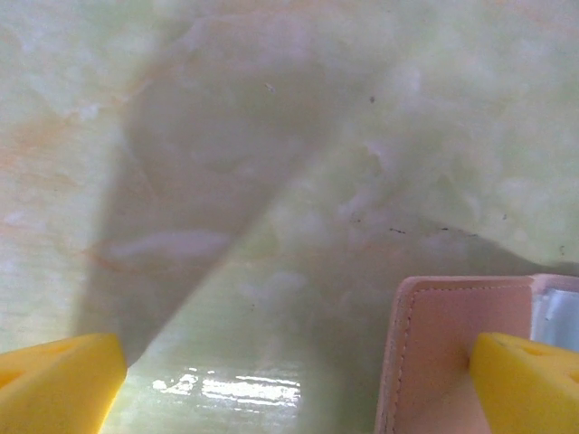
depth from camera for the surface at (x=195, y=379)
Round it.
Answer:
Somewhere near 10 cm.
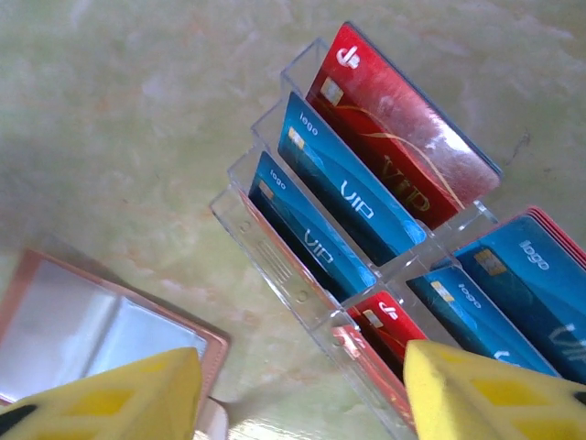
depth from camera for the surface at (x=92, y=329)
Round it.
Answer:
Somewhere near 25 cm.
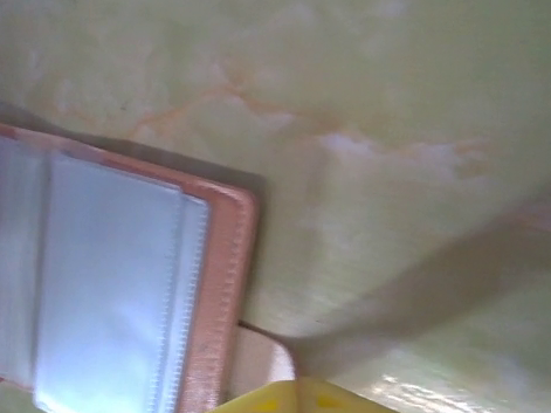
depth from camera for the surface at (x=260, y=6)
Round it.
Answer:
Somewhere near 13 cm.
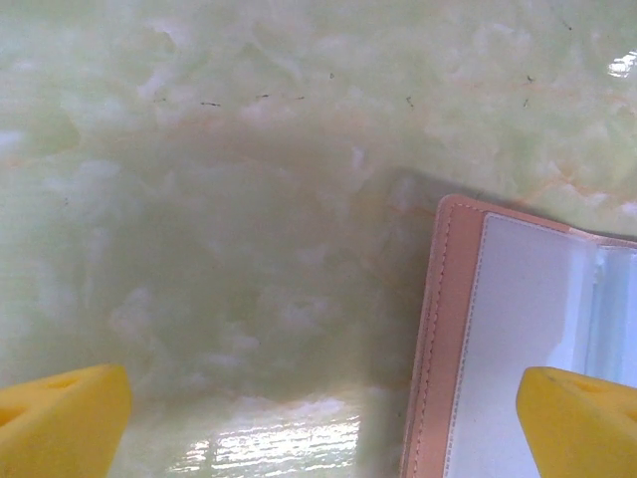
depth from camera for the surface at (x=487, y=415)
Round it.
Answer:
Somewhere near 13 cm.
